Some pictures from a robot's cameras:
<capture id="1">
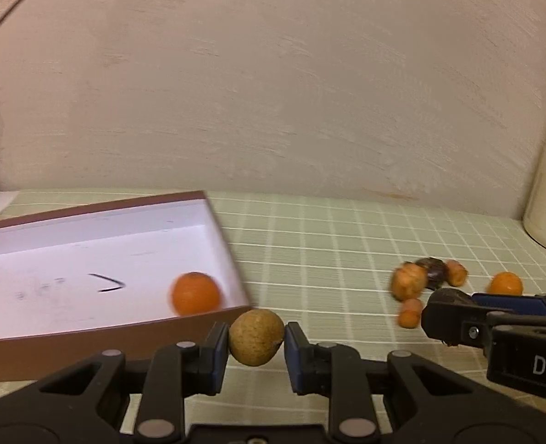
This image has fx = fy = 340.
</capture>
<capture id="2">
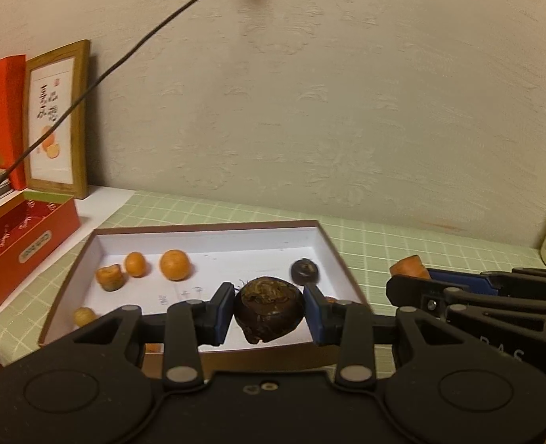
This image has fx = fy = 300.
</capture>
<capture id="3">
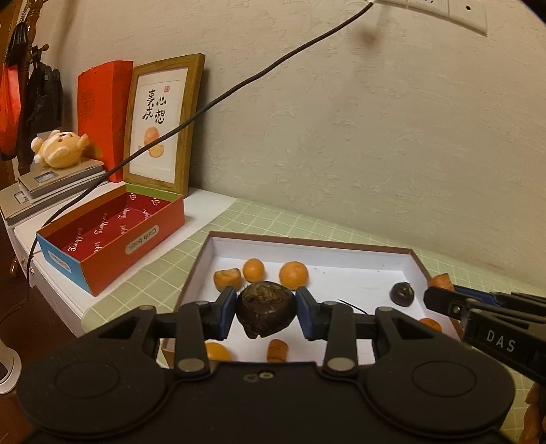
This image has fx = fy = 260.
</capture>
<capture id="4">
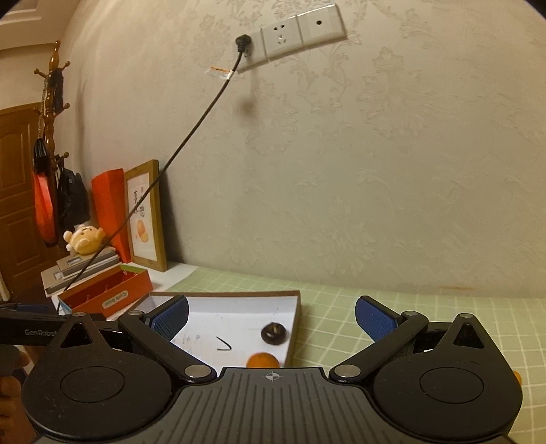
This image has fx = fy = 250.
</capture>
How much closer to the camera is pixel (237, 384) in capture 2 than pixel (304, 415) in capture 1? 5.3 inches
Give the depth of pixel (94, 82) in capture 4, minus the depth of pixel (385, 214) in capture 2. 14.7 inches
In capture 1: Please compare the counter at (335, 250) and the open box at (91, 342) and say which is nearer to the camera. the open box
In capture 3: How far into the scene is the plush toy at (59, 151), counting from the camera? 19.6 inches
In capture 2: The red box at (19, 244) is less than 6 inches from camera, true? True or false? false
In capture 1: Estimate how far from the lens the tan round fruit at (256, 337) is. 5.3 inches
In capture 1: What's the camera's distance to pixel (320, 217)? 17.4 inches
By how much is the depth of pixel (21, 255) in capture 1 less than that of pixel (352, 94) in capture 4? 2.5 inches
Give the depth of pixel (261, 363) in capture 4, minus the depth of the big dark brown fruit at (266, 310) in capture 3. 5.7 inches
